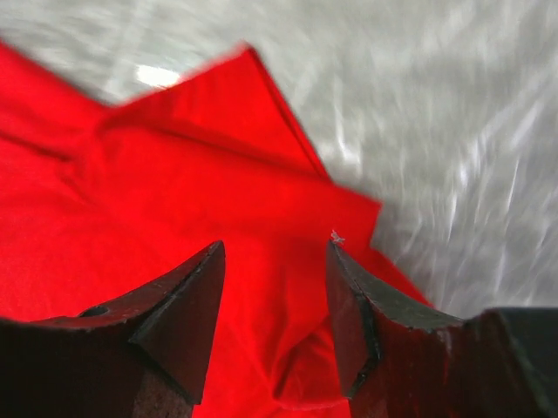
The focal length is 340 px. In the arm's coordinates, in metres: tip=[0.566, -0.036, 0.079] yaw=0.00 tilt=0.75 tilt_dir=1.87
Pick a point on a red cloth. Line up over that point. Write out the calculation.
Red cloth: at (115, 192)
Where the gripper would land: (293, 232)
Error right in the picture ≈ -0.116 m
Error up in the picture ≈ 0.018 m
Picture right, in the arm's axes = (cos(yaw), sin(yaw)) = (cos(0.00), sin(0.00)) = (1.000, 0.000)
Picture up, in the arm's axes = (-sin(yaw), cos(yaw)) = (0.000, 1.000)
Move = error right × picture right + error up × picture up = -0.116 × (1.000, 0.000) + 0.018 × (0.000, 1.000) = (-0.116, 0.018) m
New position = tip + move = (0.566, -0.036) + (-0.116, 0.018) = (0.450, -0.018) m
Length of the move = √((-0.116)² + 0.018²) = 0.117 m
Lined up before moving (within 0.02 m)? 0.117 ≥ 0.02, so no
